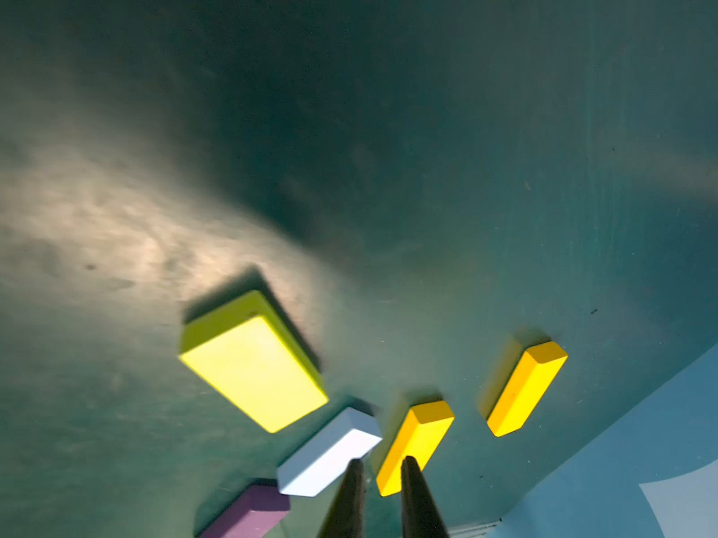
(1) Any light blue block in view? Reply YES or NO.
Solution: YES.
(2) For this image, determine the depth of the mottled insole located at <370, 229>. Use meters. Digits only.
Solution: Not in this picture.
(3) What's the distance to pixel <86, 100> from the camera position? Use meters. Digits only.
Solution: 0.074
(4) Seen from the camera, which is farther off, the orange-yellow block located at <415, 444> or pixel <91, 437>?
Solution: orange-yellow block located at <415, 444>
